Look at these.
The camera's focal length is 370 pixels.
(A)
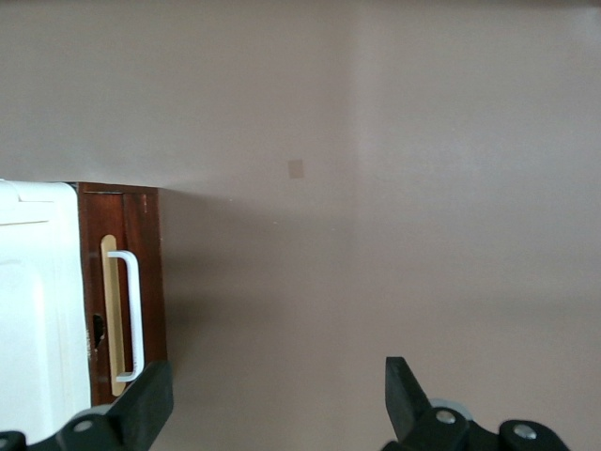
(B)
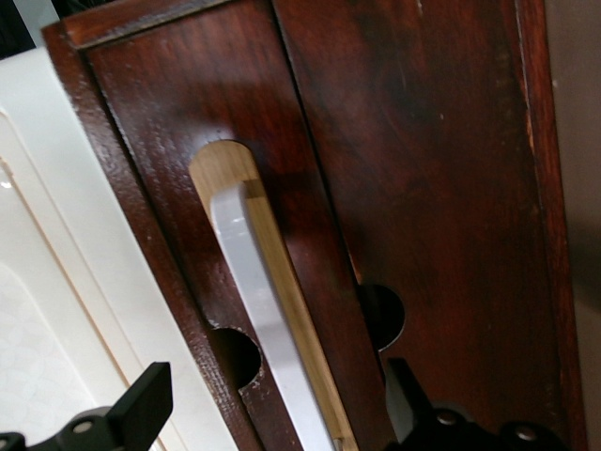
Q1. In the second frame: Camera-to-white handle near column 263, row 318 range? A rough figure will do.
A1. 154 mm

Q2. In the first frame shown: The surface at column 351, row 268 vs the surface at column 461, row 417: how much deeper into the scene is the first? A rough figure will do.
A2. 502 mm

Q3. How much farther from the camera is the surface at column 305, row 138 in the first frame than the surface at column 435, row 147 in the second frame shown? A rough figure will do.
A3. 418 mm

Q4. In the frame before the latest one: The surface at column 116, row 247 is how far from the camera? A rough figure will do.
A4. 473 mm

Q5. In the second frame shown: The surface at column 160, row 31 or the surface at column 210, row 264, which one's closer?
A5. the surface at column 160, row 31

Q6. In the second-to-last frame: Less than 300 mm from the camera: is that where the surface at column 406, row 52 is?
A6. no

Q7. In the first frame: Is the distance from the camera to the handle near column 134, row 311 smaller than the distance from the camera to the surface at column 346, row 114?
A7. yes

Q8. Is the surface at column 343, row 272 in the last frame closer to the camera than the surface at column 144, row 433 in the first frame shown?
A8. no

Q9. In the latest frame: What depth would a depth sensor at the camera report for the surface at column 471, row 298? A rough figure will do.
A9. 193 mm

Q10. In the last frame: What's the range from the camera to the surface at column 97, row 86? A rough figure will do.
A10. 153 mm

